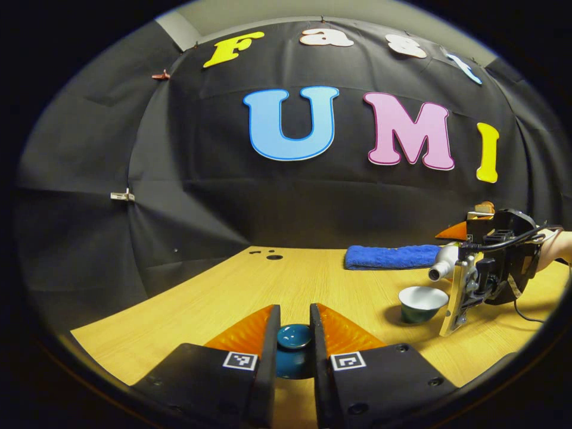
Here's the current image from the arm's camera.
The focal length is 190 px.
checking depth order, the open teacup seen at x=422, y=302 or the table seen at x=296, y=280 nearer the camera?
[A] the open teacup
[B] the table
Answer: [A] the open teacup
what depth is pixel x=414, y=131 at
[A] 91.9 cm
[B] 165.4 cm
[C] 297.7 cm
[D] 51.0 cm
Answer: [D] 51.0 cm
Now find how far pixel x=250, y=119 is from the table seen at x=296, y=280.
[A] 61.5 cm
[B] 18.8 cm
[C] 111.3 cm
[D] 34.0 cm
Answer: [A] 61.5 cm
